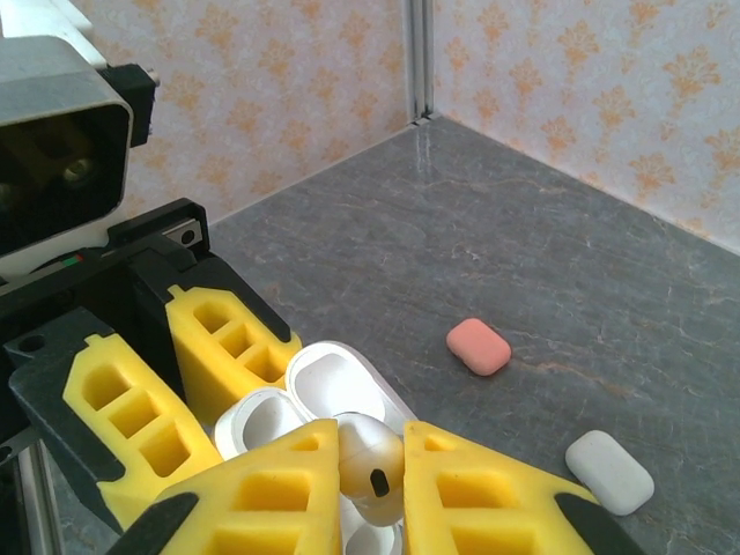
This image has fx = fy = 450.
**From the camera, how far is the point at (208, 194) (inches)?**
From where the picture was taken, the point at (208, 194) is about 28.1 inches away.

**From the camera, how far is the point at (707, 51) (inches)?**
From where the picture was taken, the point at (707, 51) is about 18.3 inches away.

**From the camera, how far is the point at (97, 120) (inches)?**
From where the picture was taken, the point at (97, 120) is about 3.9 inches away.

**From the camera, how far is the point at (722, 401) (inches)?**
From where the picture was taken, the point at (722, 401) is about 15.5 inches away.

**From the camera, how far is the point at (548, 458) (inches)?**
From where the picture was taken, the point at (548, 458) is about 14.8 inches away.

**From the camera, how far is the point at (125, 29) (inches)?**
From where the picture was taken, the point at (125, 29) is about 21.1 inches away.

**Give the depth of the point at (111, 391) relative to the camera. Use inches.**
In camera coordinates, the point at (111, 391) has a depth of 4.7 inches.

